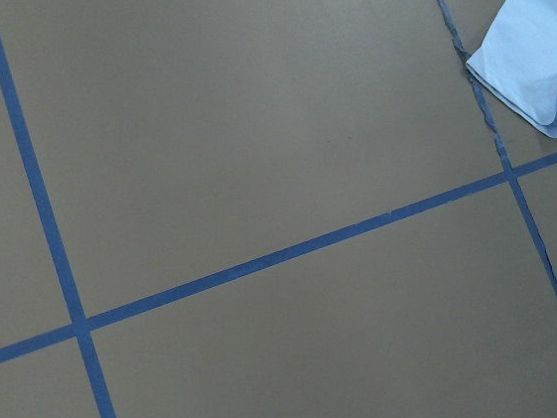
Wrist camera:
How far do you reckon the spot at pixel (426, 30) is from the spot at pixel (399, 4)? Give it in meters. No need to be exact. 0.04m
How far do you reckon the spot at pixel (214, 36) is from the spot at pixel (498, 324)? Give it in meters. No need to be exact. 0.36m
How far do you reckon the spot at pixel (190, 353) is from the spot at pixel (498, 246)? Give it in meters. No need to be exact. 0.29m
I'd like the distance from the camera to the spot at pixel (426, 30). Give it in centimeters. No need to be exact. 45cm
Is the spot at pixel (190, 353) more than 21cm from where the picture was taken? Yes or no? Yes
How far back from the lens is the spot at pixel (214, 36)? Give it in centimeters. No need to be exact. 41cm
